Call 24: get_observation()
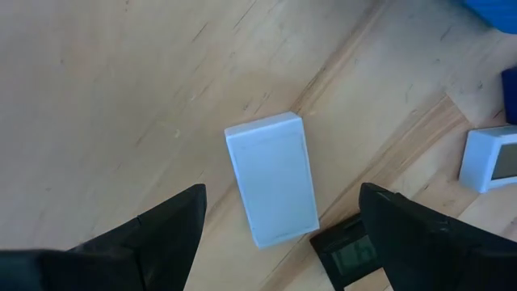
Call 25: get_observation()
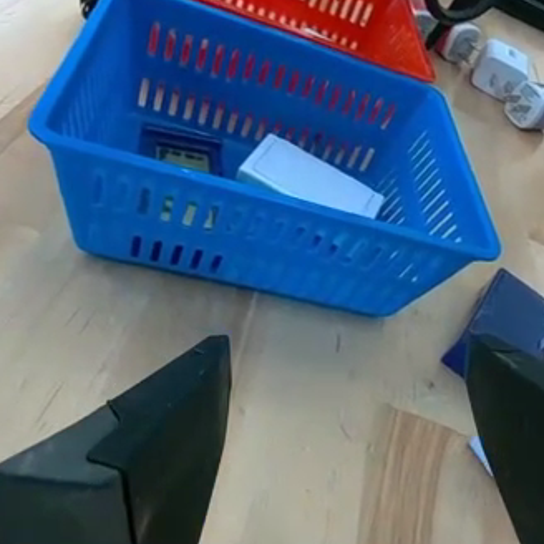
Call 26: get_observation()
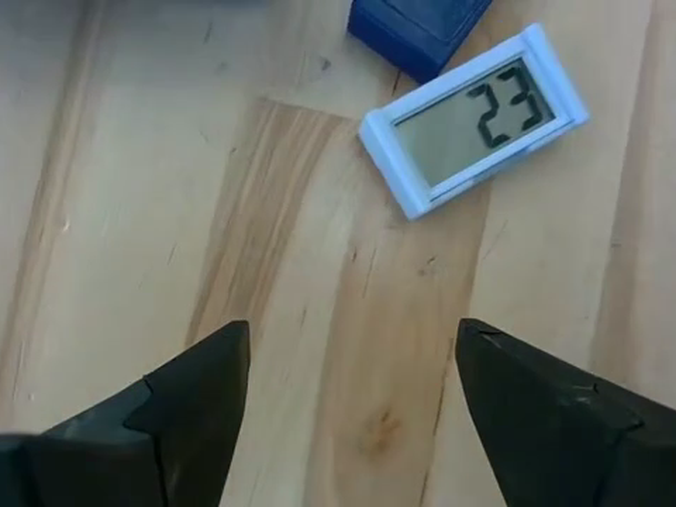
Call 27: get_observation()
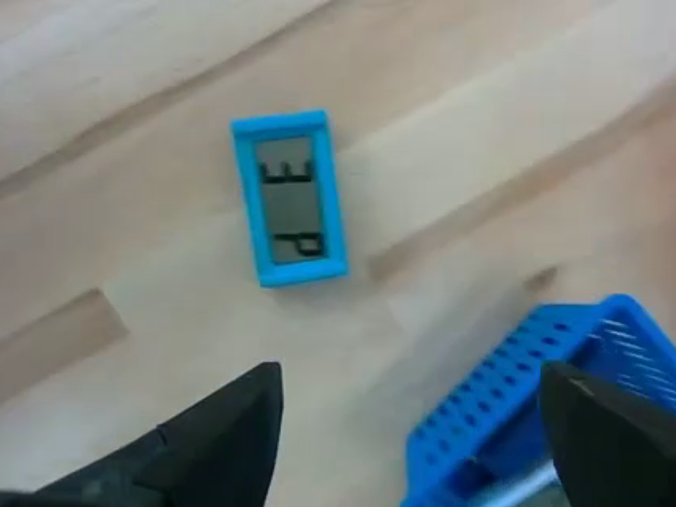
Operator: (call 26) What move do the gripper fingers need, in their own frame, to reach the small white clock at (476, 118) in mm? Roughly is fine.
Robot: Right 39 millimeters / up 48 millimeters / forward 49 millimeters.
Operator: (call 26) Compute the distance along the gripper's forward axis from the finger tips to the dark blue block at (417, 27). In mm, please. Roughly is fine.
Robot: 55 millimeters.
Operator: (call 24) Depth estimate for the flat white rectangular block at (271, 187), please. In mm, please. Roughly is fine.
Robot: 119 millimeters.
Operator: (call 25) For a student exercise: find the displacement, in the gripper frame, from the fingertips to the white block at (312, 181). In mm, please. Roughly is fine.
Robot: Left 7 millimeters / up 8 millimeters / forward 138 millimeters.
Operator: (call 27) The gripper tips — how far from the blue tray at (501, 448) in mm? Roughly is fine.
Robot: 97 millimeters.
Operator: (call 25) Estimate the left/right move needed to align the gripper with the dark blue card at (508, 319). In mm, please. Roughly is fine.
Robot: Right 75 millimeters.
